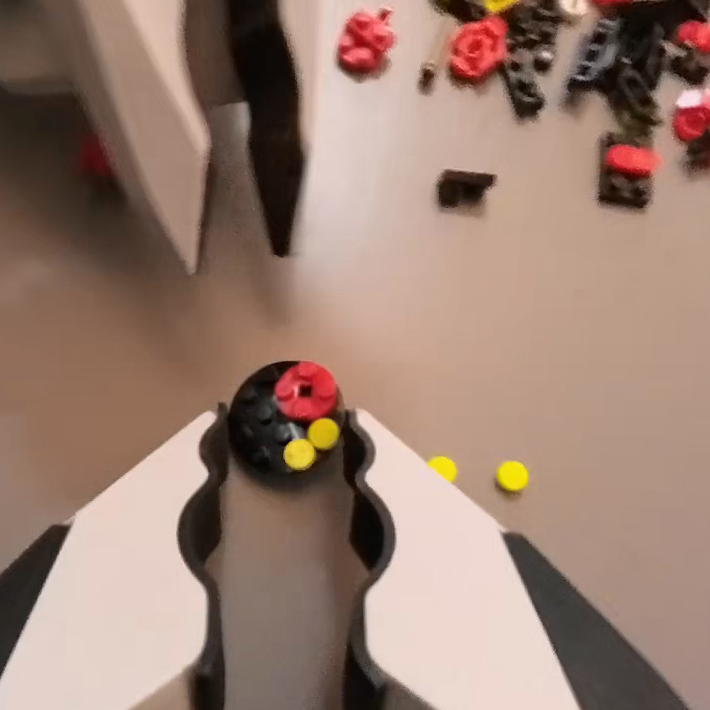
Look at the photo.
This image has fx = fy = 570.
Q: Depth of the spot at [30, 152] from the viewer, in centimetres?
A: 18.2 centimetres
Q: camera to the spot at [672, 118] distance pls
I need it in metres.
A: 0.226 metres
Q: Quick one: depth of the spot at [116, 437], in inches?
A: 5.9 inches
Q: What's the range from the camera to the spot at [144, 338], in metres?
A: 0.163 metres
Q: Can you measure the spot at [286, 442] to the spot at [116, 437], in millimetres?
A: 49 millimetres
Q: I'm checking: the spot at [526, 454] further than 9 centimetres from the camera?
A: yep
